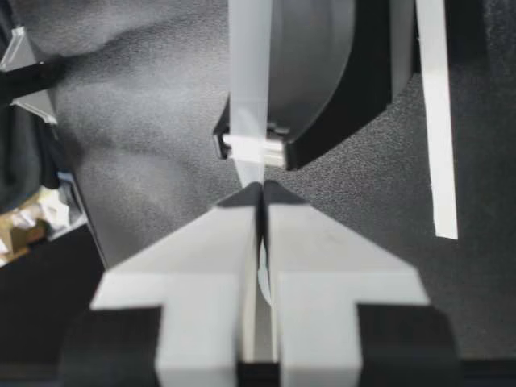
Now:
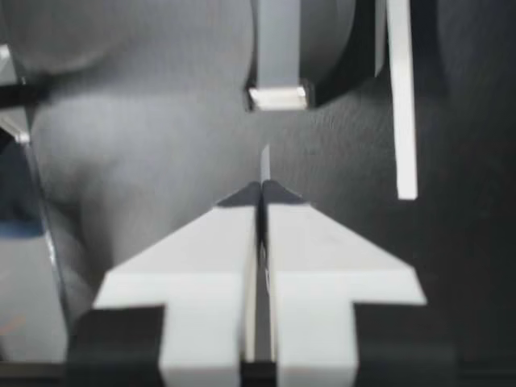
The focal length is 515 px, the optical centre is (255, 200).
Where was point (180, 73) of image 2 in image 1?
[184, 67]
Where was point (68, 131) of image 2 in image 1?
[88, 117]
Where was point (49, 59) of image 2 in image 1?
[59, 41]
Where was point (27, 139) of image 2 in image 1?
[54, 121]
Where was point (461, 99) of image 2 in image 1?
[515, 130]
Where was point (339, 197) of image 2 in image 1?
[365, 224]
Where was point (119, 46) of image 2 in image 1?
[121, 31]
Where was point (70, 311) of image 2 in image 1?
hidden
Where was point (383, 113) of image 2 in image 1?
[414, 135]
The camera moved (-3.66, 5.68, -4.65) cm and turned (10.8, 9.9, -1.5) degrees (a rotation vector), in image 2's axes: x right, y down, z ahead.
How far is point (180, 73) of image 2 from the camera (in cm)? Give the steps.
Match in image 1: (184, 67)
Lens distortion: small
Corrected for the turn = (184, 67) rotated by (-10.8, -9.9, 1.5) degrees = (96, 161)
Parallax in y = 161 - 73 = 88 px
Pixels from centre = 161 - 200 = -39 px
Depth = (focal length * move down - pixels from centre * move ahead) / parallax = (515 * 5.68 - (-39) * (-4.65)) / 88 = (2925.2 - 181.35) / 88 = 2743.85 / 88 = 31.2 cm
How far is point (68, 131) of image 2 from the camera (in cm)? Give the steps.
Match in image 1: (88, 117)
Lens distortion: small
Corrected for the turn = (88, 117) rotated by (-10.8, -9.9, 1.5) degrees = (-13, 207)
Parallax in x = -13 - 68 = -81 px
Pixels from centre = -13 - 255 = -268 px
Depth = (focal length * move right - pixels from centre * move ahead) / parallax = (515 * (-3.66) - (-268) * (-4.65)) / (-81) = (-1884.9 - 1246.2) / (-81) = -3131.1 / (-81) = 38.7 cm
